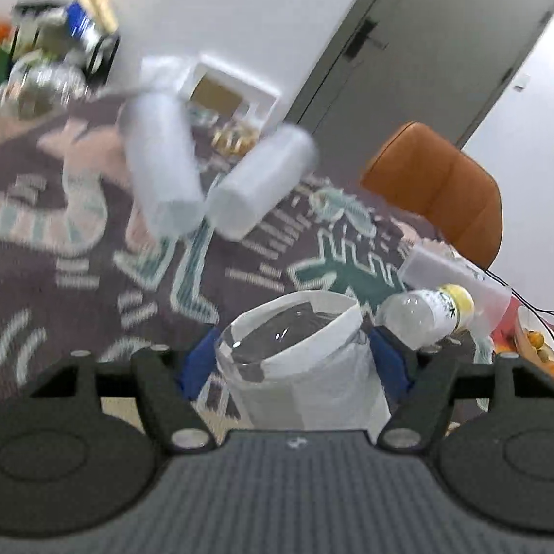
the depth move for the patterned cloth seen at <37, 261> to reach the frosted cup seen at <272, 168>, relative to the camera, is farther
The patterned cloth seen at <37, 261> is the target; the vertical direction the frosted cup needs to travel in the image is down.
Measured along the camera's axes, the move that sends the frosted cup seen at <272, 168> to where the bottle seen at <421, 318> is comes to 149 mm to the right, 154 mm down and 42 mm back.
